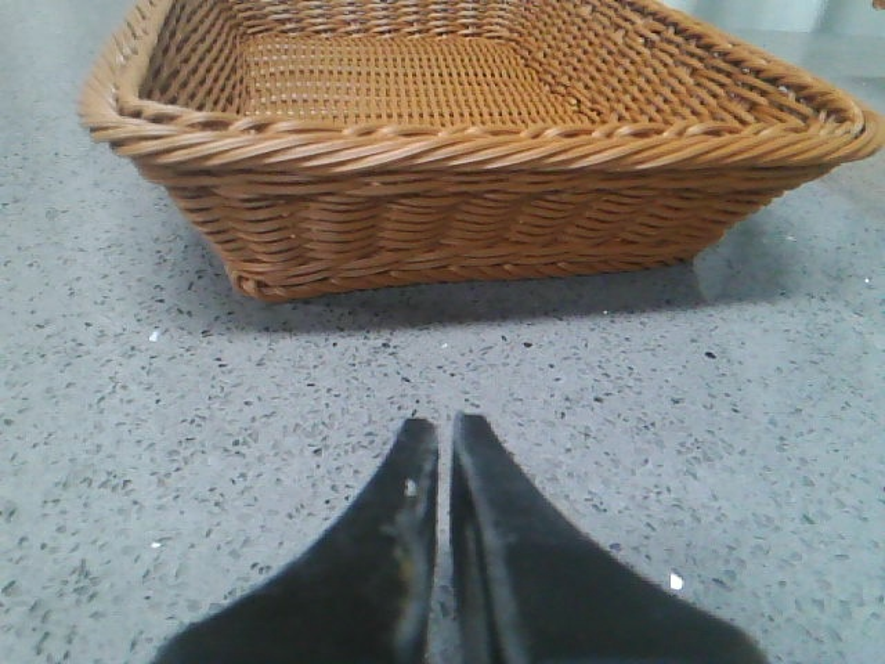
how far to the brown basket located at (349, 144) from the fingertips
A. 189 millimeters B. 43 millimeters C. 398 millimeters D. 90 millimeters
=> D
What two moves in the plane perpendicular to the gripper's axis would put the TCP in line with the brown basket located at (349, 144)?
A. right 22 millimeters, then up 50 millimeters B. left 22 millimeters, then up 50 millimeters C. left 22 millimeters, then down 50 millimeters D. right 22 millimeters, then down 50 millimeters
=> B
